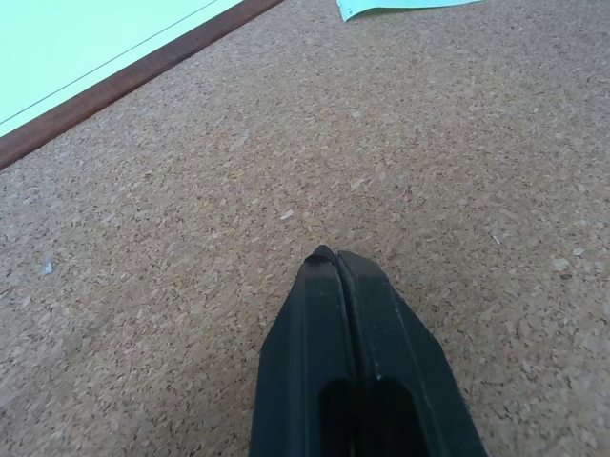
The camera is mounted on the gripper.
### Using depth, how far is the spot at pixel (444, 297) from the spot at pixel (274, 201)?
~60 mm

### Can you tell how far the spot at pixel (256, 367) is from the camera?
~94 mm

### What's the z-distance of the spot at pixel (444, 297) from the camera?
~100 mm

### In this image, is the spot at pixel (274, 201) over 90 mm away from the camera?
yes

